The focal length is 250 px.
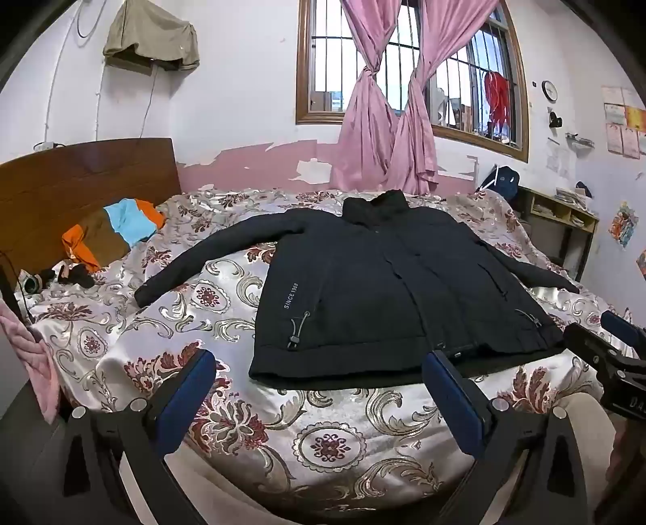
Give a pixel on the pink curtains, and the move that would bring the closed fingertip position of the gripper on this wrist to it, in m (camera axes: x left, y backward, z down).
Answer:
(388, 133), offset (-0.422, -1.150, -0.928)

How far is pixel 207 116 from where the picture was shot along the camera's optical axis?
1.267 m

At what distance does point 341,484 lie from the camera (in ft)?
0.693

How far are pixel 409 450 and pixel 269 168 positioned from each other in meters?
1.582

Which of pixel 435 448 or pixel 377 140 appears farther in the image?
pixel 377 140

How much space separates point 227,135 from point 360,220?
1.200m

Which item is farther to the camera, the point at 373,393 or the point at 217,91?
the point at 217,91

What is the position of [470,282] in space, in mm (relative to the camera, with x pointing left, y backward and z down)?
(-248, -353, 1)

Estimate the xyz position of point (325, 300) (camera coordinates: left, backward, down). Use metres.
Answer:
(-0.010, -0.351, 0.026)

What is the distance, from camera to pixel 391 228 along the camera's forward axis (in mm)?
674

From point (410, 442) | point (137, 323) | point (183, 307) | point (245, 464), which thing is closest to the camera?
point (245, 464)

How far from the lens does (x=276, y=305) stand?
0.351 meters

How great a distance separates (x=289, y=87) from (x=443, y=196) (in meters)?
1.225

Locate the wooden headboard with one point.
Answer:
[81, 190]

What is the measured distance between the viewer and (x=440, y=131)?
126.6 cm

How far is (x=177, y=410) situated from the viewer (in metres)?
0.068

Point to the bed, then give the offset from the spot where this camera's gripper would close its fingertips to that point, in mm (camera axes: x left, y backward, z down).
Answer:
(331, 444), offset (-15, -105, 146)

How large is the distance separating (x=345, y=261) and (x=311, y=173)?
120.3cm

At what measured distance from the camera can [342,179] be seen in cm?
144.1

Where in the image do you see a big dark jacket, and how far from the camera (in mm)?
(388, 291), 347 mm

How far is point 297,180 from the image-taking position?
1.483 m
